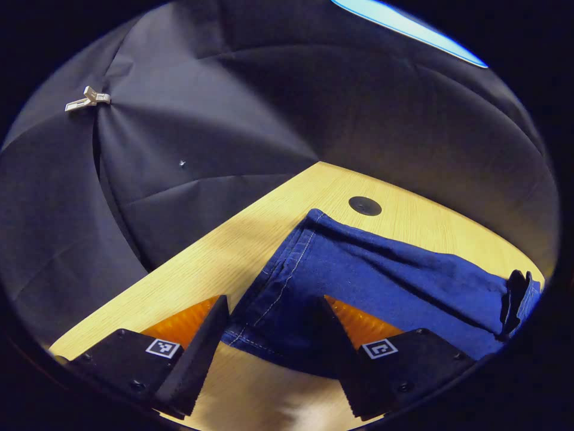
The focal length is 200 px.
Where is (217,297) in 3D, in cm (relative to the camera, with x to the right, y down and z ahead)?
(-5.3, 7.2, 12.9)

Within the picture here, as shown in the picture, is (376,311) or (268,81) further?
(268,81)

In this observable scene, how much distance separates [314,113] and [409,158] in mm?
199

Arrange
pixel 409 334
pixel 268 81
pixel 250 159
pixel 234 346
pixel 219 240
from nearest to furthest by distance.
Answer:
pixel 409 334 → pixel 234 346 → pixel 219 240 → pixel 268 81 → pixel 250 159

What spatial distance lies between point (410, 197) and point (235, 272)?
342mm

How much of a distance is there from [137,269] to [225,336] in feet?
1.271

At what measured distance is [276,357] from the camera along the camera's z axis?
104 millimetres

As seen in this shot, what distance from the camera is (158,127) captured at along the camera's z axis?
292mm

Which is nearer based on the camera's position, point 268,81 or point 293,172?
point 268,81

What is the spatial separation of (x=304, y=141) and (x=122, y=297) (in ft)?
1.401

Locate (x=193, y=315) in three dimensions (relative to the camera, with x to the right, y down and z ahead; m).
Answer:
(-0.059, 0.073, 0.097)

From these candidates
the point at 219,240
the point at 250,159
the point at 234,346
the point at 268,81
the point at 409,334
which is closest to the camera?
the point at 409,334

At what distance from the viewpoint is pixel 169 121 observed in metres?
0.295

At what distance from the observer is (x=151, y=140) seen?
0.984 ft

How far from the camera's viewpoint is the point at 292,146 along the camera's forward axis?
1.276ft

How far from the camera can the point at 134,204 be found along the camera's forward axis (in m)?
0.328

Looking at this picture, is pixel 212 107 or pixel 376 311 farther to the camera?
pixel 212 107

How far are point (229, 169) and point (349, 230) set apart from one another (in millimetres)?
312

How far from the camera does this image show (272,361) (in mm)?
101

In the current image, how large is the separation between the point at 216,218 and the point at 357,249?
358 millimetres

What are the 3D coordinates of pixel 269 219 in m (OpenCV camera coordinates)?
(-0.023, 0.007, 0.252)

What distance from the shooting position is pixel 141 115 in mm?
257

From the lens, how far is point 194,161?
372 mm
